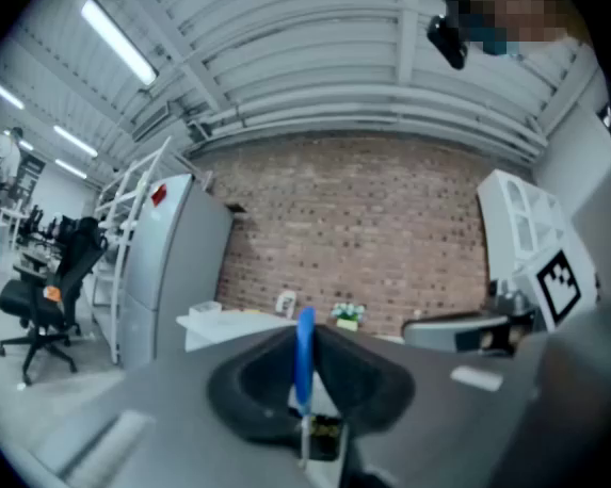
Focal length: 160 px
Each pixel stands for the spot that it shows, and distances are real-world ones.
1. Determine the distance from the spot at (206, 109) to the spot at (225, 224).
1.70m
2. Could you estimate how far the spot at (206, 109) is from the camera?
1.49m
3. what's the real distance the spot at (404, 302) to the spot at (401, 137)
1.47m
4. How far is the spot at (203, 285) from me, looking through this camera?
1.03m
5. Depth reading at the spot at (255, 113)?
1.39m
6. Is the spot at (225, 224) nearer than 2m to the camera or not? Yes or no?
Yes
